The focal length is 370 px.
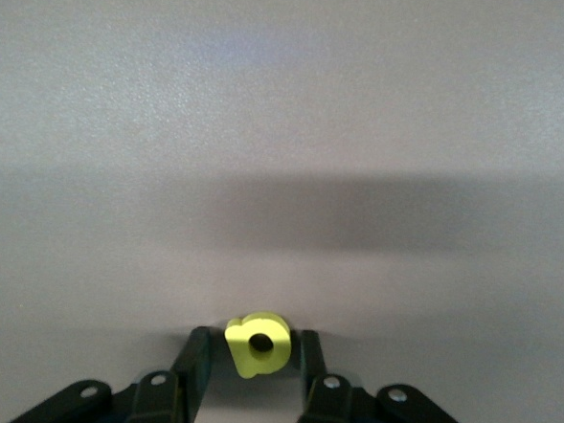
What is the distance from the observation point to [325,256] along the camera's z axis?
0.487 ft

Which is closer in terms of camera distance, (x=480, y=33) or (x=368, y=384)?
(x=480, y=33)

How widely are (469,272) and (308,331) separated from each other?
0.07 metres

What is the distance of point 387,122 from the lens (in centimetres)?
14.0

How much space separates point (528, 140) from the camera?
0.14 metres

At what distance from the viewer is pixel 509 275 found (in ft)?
0.48

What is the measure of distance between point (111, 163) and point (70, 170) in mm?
17

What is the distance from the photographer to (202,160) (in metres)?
0.14

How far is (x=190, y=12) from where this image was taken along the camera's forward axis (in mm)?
136

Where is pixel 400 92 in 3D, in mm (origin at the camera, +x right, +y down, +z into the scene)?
(44, -44, 139)

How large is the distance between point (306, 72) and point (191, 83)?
0.142 ft

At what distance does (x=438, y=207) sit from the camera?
145mm

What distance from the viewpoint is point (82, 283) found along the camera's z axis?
0.500 ft

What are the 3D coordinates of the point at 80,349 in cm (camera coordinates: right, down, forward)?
(-8.7, 6.0, 15.7)

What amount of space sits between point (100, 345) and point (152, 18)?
0.13 meters

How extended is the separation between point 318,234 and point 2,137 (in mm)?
130

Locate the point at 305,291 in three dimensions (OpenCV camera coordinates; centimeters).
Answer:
(1.0, 3.3, 15.1)

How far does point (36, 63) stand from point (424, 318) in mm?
182

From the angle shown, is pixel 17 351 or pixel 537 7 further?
pixel 17 351

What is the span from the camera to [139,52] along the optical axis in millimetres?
138

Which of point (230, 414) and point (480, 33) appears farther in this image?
point (230, 414)
